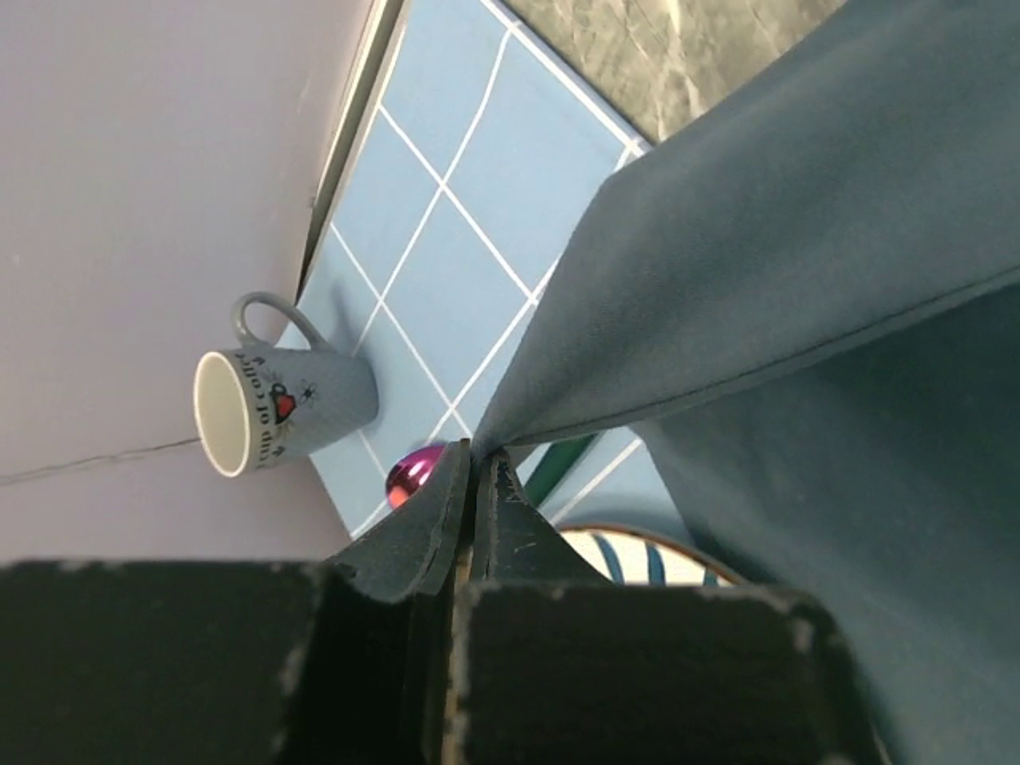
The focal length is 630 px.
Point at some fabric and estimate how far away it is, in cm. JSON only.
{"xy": [781, 295], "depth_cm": 19.1}
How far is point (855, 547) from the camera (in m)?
0.207
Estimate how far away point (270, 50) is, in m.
0.334
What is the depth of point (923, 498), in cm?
19.2
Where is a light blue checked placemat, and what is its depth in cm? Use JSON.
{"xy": [490, 150], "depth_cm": 29.4}
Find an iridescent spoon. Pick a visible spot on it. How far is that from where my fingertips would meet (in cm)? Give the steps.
Where the fingertips would meet: at (483, 460), depth ~ 14.9 cm
Iridescent spoon: at (411, 470), depth ~ 33.6 cm
Ahead = object depth - fingertip depth = 33.6 - 14.9 = 18.7 cm
Right of the fingertips ~ -4.6 cm
Down from the fingertips ~ 2.8 cm
Distance = sqrt(ahead**2 + right**2 + down**2) = sqrt(18.7**2 + (-4.6)**2 + 2.8**2) = 19.5 cm
